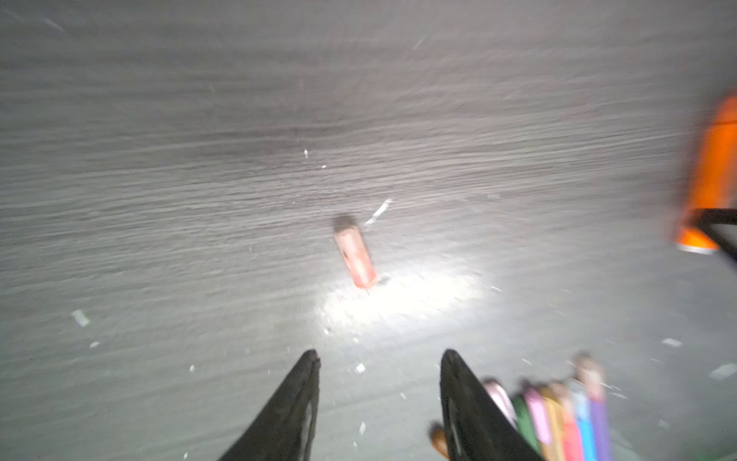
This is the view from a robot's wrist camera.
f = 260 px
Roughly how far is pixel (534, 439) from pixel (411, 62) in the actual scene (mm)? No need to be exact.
326 mm

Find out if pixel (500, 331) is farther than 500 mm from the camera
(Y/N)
N

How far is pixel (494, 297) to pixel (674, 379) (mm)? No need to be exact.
267 mm

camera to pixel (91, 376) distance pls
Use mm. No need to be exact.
165 mm

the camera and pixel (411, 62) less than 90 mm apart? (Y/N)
N

